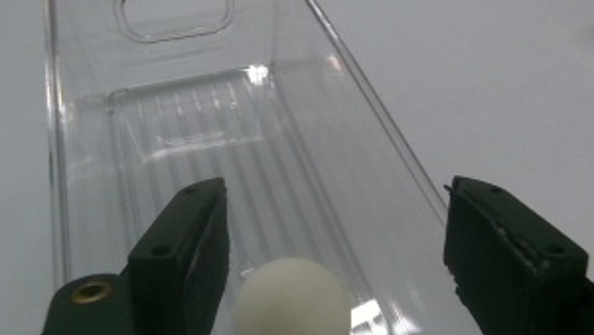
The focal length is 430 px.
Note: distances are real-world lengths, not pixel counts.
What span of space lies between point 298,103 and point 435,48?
103 mm

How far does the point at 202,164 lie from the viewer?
8.23 inches

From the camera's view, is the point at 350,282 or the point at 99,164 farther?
the point at 99,164

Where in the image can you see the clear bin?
[89, 133]

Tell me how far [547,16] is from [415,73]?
127 mm

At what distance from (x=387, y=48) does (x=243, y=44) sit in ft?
0.296

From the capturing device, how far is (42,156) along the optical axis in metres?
0.209

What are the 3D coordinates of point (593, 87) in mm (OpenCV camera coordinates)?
(182, -49, 263)

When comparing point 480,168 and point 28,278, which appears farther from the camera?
point 480,168

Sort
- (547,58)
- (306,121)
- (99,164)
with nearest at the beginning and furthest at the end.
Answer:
(99,164) < (306,121) < (547,58)

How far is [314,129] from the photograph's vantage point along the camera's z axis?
0.228m

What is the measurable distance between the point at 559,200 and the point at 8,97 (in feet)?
0.957

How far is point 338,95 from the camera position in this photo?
244 mm

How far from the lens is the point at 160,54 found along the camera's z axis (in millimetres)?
250

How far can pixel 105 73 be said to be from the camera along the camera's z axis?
8.79 inches

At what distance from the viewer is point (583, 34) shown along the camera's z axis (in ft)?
0.971

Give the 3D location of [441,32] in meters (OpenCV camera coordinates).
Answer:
(0.096, -0.090, 0.287)

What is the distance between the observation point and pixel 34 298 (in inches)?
6.60
